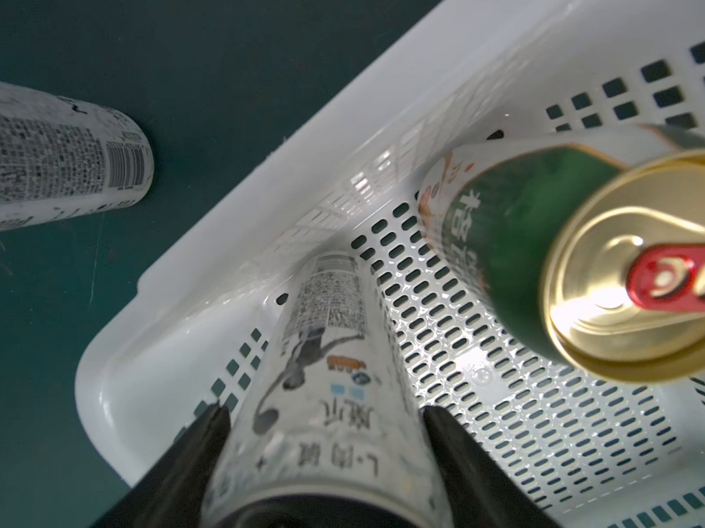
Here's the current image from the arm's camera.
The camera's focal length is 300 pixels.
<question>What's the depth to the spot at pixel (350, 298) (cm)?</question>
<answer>About 11.8 cm.</answer>
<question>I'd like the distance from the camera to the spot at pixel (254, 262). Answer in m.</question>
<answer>About 0.105 m.</answer>
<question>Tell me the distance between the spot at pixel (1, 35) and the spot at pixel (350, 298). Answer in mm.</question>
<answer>About 255 mm.</answer>
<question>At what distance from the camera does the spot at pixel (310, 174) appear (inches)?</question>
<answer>About 3.2 in.</answer>
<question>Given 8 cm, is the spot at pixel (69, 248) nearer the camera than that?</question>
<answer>No.</answer>
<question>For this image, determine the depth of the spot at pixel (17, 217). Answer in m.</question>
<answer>About 0.104 m.</answer>
